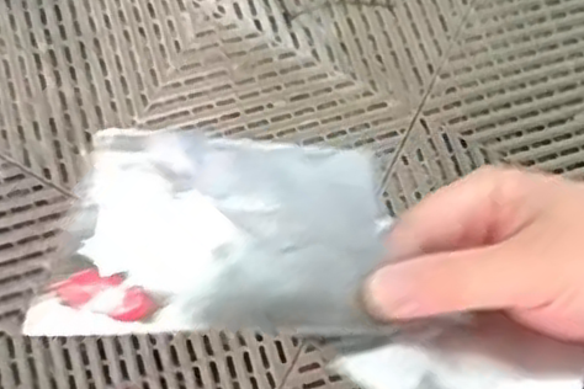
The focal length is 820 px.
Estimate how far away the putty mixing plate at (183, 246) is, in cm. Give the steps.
Endpoints: (61, 229), (387, 232)
Physical size ≈ 12.1 cm
Size in the image = √((387 - 61)² + (232 - 229)²) = 326 px
Distance = focal length · physical size / size in the image = 820 · 12.1 / 326 = 30.4 cm
